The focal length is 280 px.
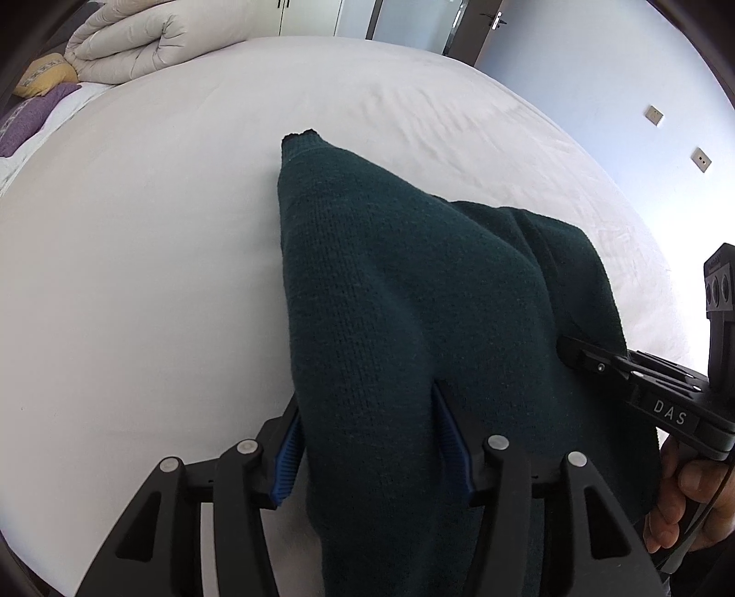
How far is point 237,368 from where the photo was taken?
0.125 m

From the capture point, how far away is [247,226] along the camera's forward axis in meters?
0.167

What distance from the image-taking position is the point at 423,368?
0.342 feet

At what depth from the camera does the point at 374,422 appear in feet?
0.285

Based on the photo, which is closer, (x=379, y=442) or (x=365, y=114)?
(x=379, y=442)

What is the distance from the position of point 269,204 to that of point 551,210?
0.299 m

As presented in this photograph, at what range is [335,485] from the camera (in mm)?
83

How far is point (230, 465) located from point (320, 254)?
0.080m

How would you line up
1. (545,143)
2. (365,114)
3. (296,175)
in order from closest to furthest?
(296,175) < (365,114) < (545,143)

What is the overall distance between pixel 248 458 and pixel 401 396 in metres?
0.053

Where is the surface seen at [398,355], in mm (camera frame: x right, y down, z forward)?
(11, 13, 98)

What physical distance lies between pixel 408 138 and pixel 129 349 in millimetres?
319

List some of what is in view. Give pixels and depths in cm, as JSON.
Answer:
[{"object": "white bed", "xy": [137, 276], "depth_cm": 13.3}]

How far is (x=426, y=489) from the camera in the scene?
0.286ft

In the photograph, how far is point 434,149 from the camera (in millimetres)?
265

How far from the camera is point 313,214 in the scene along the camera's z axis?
11.6cm

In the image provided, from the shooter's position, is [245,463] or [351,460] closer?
[245,463]

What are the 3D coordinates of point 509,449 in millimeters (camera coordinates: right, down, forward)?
(40, 37, 67)
